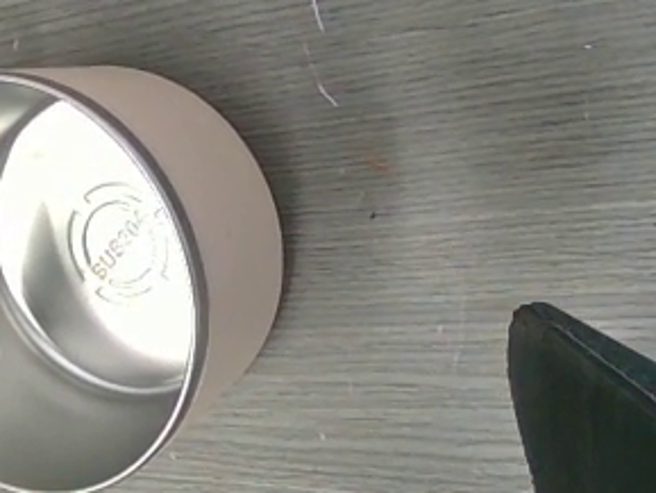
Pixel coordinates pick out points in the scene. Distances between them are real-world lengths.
> Tell me the distance between the point at (125, 394) and the point at (484, 251).
My estimate is 12.4 cm.
> i need the depth for the point at (441, 23)
About 24.2 cm from the camera.
> how far away is the point at (491, 416) from the camera in this shot
Maybe 26.3 cm.
> please estimate depth for the point at (80, 235)
Estimated at 28.8 cm.
> Is the point at (484, 251) nearer than 50 cm to the camera or not?
Yes.
> How far does the point at (125, 394) lie from the point of view of this shot?
About 28.9 cm.
